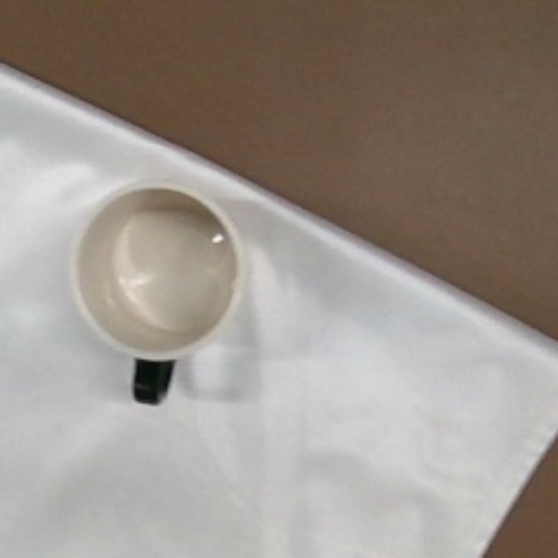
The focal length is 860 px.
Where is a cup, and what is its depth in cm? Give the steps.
Pixel: (159, 256)
Edge pixels: (102, 336), (212, 204)
Size in pixels = √((212 − 102)² + (336 − 204)²) = 172 px
True size ≈ 10.7 cm
Depth = focal length × true size ÷ size in pixels = 860 × 10.7 ÷ 172 = 53.5 cm
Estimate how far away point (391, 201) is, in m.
0.53
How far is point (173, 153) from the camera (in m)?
0.53
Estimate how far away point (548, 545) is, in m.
0.56
